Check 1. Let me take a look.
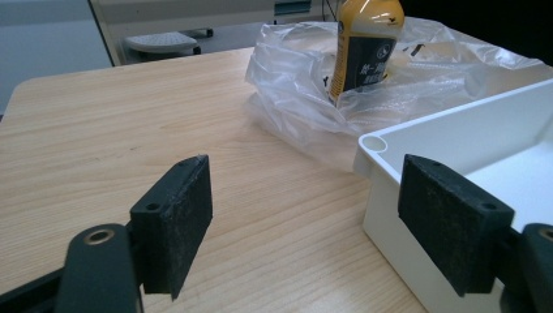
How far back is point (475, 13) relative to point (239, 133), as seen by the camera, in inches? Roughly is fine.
Around 36 in
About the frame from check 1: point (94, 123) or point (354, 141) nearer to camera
Point (354, 141)
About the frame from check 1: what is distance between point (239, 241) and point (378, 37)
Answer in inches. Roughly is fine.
Around 8 in
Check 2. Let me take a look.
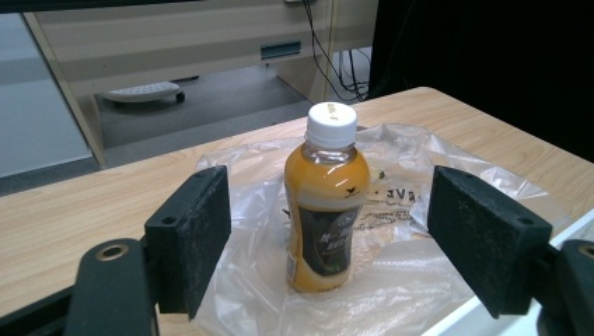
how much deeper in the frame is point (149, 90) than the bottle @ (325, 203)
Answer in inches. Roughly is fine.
Around 58 in
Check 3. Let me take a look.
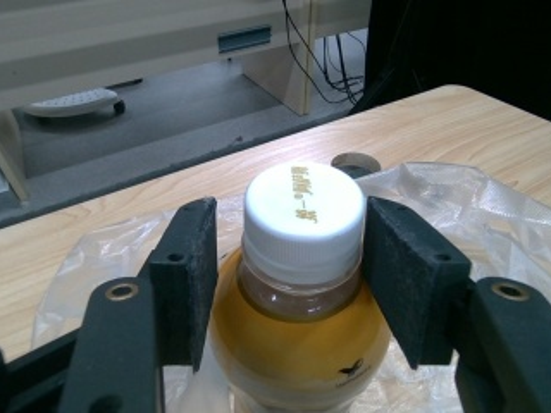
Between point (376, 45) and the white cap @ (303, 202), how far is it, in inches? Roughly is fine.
Around 56 in
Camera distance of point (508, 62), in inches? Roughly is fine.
Around 47 in
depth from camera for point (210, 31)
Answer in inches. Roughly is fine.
Around 50 in
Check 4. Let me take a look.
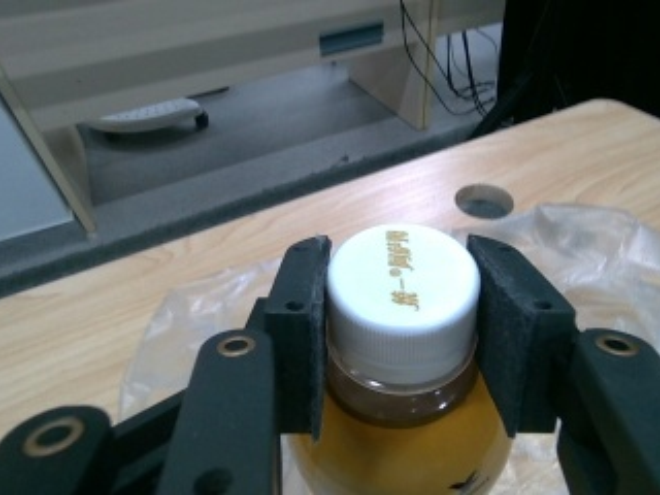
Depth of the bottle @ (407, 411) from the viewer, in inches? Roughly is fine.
Around 3 in
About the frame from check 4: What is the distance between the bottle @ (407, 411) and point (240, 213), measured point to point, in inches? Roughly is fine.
Around 53 in
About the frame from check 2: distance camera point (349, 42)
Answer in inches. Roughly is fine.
Around 64 in
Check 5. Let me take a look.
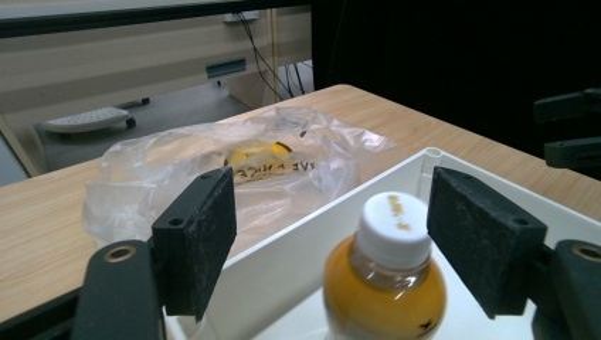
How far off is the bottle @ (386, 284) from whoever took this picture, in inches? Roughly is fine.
Around 5 in
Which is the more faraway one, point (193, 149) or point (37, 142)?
Point (37, 142)
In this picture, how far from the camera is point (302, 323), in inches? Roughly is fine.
Around 10 in
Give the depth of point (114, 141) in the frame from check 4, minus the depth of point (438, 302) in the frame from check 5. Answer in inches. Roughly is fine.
64 in
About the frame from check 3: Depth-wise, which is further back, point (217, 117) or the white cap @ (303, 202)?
Point (217, 117)
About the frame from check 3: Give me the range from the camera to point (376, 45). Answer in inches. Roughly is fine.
Around 53 in
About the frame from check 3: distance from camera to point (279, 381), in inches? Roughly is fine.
Around 3 in
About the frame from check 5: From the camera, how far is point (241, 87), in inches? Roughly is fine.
Around 80 in
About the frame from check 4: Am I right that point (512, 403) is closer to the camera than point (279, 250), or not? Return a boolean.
True
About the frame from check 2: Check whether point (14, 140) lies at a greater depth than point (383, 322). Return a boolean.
True
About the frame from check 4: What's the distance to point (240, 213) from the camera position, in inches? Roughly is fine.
Around 54 in
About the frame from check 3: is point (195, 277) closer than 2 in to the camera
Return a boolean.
False
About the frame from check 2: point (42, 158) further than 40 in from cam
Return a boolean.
True
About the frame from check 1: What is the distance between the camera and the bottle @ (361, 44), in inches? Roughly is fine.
Around 10 in
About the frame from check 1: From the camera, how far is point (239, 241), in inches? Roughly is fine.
Around 9 in
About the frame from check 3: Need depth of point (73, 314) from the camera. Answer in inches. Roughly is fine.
Around 6 in
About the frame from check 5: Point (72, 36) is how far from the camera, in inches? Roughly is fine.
Around 44 in
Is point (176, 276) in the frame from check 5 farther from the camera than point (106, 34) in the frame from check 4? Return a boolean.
False
